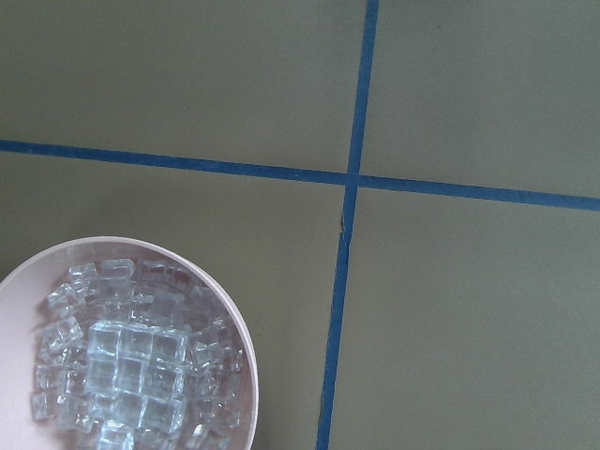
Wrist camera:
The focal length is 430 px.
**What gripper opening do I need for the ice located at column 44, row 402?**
2.0 centimeters

